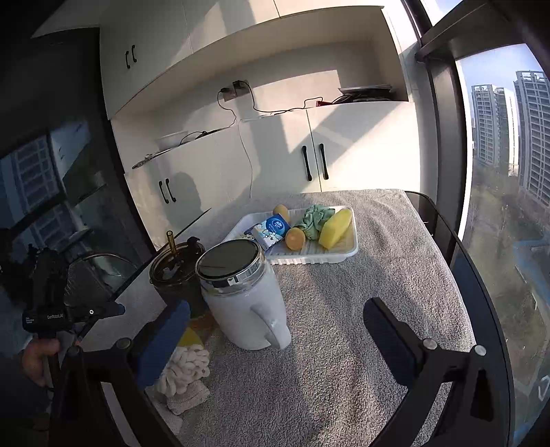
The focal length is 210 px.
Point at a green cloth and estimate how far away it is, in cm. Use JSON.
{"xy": [316, 216], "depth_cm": 40.5}
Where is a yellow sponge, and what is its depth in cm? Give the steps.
Pixel: (333, 230)
Edges: (326, 221), (344, 233)
Apparent size = √((344 − 326)² + (233 − 221)²) = 22 px
Physical size ≈ 4.0 cm
Distance from the camera = focal length × physical size / apparent size = 210 × 4.0 / 22 = 38.2 cm
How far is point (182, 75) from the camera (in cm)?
78.1
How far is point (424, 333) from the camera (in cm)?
18.9
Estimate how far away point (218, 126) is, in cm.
113.3
